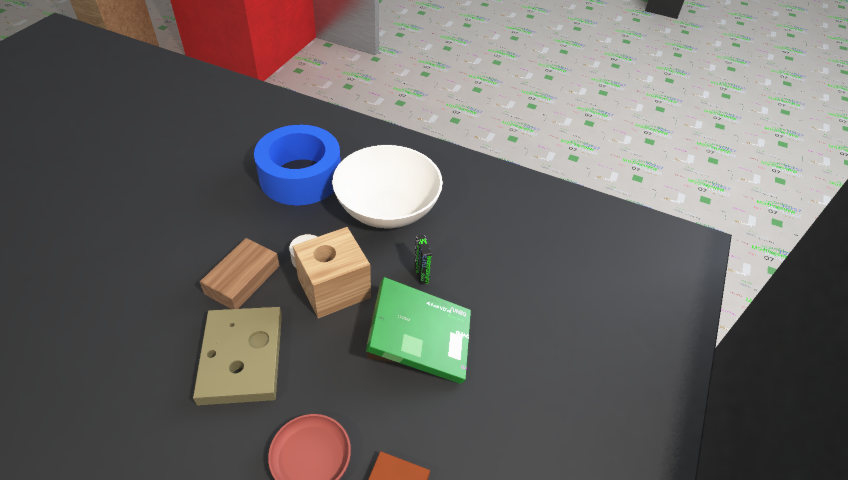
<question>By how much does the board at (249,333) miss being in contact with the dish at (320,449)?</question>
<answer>3.6cm</answer>
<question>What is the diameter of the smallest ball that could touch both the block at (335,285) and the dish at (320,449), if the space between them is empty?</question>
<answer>12.4cm</answer>
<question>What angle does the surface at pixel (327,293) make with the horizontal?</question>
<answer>90°</answer>
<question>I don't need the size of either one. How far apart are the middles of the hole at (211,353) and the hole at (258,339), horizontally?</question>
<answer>5.0cm</answer>
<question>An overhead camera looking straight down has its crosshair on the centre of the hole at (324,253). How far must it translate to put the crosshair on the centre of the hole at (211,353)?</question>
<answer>15.3cm</answer>
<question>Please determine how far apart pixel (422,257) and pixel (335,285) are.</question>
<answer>10.5cm</answer>
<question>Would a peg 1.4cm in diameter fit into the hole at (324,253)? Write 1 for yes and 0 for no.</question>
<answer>1</answer>
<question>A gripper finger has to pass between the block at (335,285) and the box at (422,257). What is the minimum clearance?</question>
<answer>6.2cm</answer>
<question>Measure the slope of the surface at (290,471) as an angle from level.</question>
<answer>0°</answer>
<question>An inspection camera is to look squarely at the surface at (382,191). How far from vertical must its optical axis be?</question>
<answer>4°</answer>
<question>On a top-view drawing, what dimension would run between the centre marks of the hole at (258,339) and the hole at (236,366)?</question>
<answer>3.8cm</answer>
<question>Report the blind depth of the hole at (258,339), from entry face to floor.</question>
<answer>0.5cm</answer>
